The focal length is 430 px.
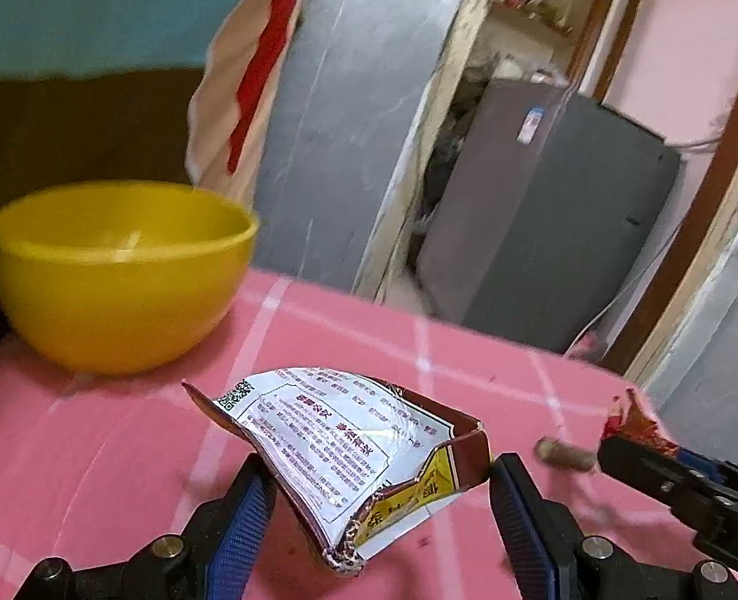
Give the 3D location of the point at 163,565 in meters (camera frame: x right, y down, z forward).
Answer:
(-0.038, 0.047, 0.061)

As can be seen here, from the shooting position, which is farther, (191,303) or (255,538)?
(191,303)

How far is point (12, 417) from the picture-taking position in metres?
0.12

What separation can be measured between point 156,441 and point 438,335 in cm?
22.4

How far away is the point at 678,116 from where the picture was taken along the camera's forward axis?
107.4 centimetres

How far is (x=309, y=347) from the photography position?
0.25 metres

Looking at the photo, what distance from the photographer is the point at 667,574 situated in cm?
5.7

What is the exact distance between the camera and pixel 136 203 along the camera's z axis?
0.24m

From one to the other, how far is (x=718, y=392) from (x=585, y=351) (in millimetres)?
489

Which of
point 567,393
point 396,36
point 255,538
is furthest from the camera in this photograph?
point 396,36

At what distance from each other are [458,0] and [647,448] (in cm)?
63.5

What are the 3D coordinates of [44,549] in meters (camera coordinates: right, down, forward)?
(-0.103, 0.073, 0.089)

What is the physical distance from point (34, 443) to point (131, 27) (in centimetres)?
18.8

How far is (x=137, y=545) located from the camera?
4.33 inches

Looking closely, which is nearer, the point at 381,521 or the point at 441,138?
the point at 381,521

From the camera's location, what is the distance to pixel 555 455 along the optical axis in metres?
0.23

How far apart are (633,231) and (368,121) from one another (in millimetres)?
945

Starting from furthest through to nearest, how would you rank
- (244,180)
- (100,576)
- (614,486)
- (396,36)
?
(396,36) → (244,180) → (614,486) → (100,576)

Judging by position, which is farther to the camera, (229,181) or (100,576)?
(229,181)

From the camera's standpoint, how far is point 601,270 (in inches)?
46.17

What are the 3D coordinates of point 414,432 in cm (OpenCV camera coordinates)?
(1.2, 3.4, 10.6)

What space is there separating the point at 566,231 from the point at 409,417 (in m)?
1.15

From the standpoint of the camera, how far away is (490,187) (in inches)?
47.53
